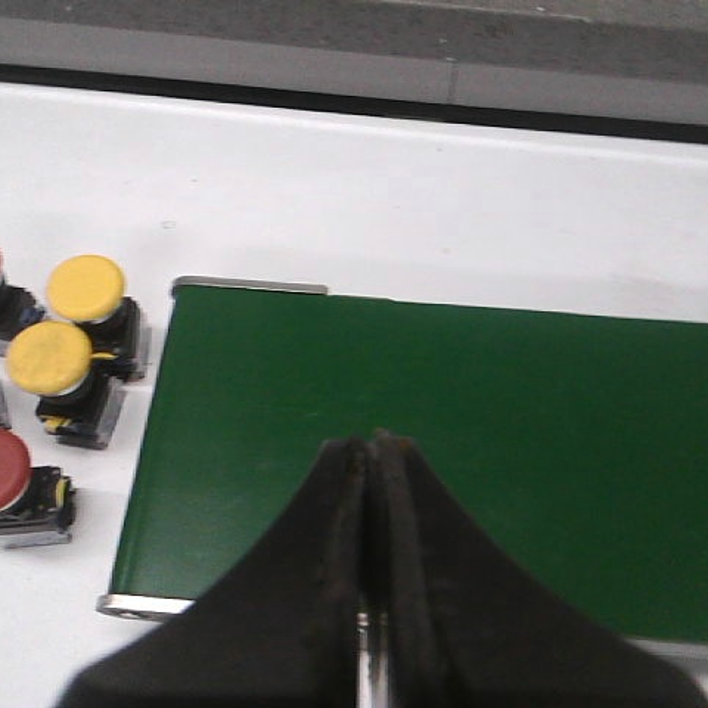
<question>Compute the position of the yellow button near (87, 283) relative to the camera in cm. Axis convention: x right, y down, z forward.</question>
<answer>(-13.5, -1.8, 35.3)</answer>
